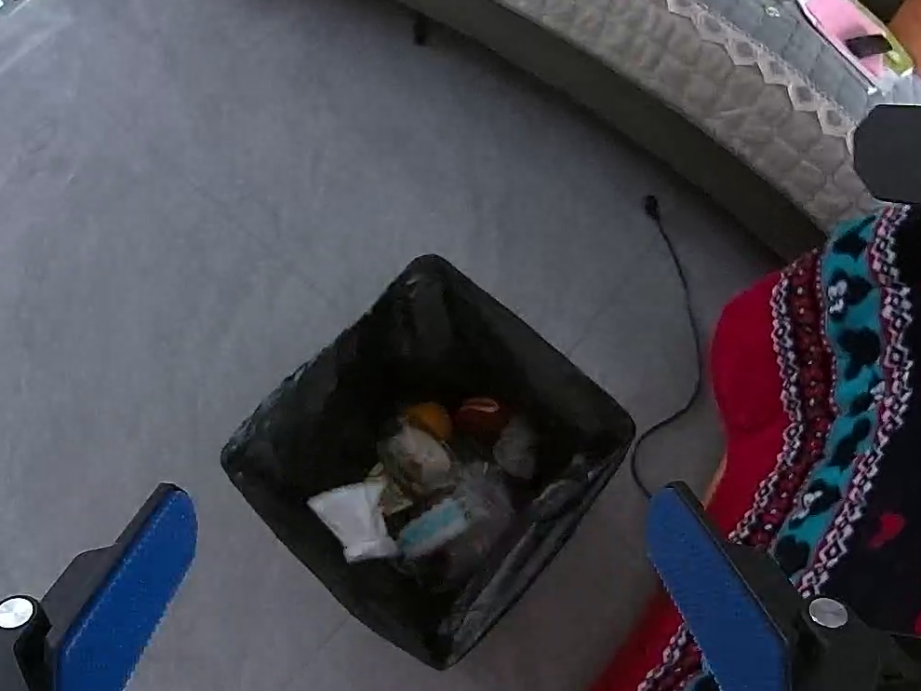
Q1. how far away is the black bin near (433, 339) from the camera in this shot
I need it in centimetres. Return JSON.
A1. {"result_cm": 66.4}

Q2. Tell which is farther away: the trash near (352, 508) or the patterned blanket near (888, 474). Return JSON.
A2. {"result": "trash"}

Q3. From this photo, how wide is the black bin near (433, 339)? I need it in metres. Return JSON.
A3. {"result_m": 0.322}

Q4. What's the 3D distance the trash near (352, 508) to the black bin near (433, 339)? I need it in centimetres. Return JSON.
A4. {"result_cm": 23.4}

